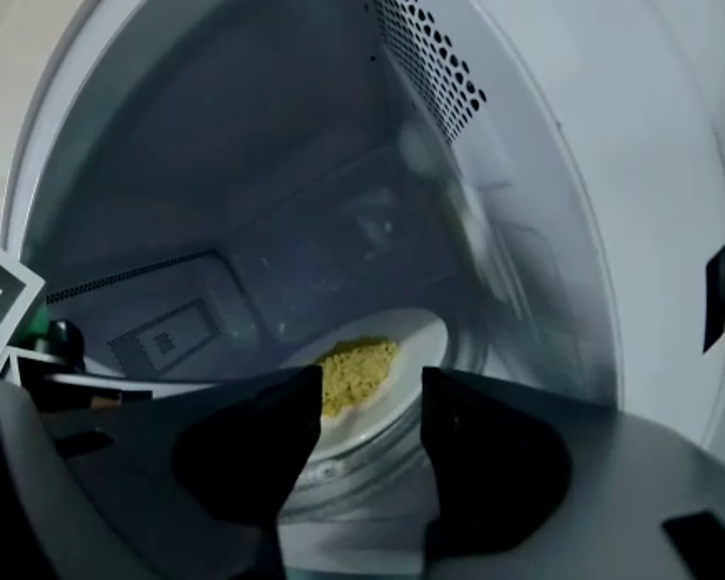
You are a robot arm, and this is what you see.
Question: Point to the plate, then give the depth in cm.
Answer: 403,353, 16cm

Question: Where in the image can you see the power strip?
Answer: I don't see the power strip anywhere in the frame.

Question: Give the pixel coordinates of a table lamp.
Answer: I don't see the table lamp anywhere in the frame.

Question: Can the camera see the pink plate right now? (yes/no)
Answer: No

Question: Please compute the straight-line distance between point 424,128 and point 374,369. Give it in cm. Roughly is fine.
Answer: Roughly 14cm

